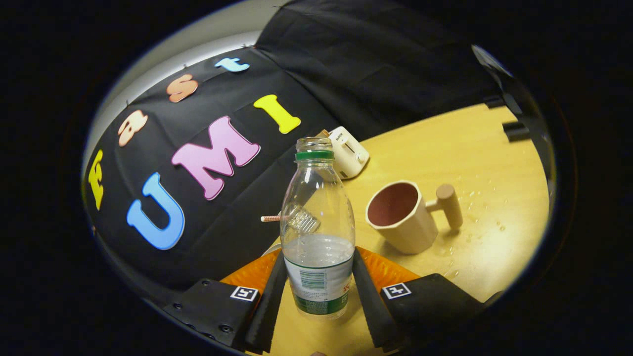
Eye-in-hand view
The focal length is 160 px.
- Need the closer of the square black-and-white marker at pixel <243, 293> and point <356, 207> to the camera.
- the square black-and-white marker at pixel <243, 293>
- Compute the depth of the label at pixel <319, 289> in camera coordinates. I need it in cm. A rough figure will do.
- 10 centimeters
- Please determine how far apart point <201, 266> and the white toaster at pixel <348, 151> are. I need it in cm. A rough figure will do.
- 76 centimeters
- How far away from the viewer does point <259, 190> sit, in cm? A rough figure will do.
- 64 centimeters
